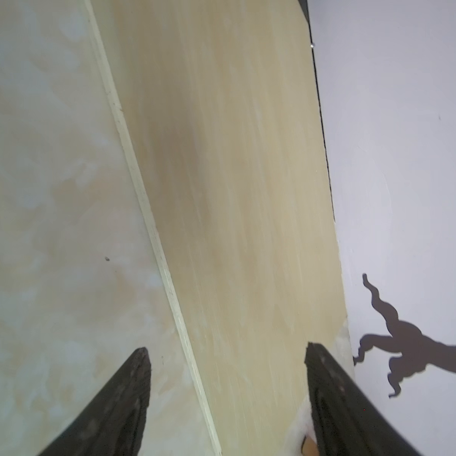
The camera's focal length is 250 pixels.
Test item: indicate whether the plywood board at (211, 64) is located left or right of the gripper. left
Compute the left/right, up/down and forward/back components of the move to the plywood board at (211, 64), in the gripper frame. 12 millimeters to the left, 100 millimeters up, 189 millimeters forward
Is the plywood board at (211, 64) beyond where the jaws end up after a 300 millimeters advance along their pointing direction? no
